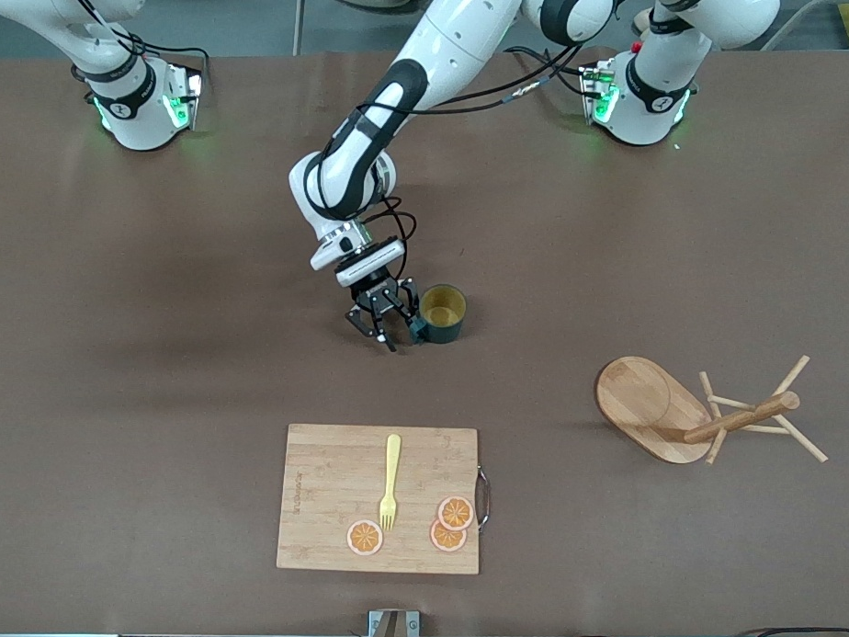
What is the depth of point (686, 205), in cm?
122.2
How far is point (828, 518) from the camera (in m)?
1.00
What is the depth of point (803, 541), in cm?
99.6
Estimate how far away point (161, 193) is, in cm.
125.5
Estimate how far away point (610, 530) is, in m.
1.00
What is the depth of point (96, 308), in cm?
116.7
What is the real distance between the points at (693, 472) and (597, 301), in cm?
34.2
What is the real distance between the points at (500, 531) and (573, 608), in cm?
15.9
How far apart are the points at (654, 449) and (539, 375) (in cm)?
22.8
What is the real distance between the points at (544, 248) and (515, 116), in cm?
32.4
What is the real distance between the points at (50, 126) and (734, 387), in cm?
148.4
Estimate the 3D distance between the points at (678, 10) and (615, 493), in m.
0.83
